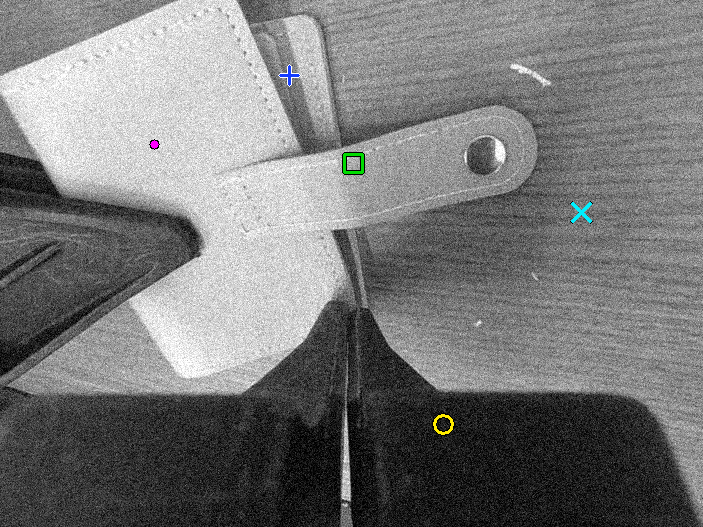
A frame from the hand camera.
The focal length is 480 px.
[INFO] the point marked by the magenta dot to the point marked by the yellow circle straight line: 0.119 m.
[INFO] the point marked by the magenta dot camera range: 0.127 m.
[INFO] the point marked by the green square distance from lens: 0.118 m.
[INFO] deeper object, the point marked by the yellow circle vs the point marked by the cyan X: The point marked by the cyan X.
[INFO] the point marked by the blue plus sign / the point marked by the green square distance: 0.030 m.
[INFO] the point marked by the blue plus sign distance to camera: 0.125 m.
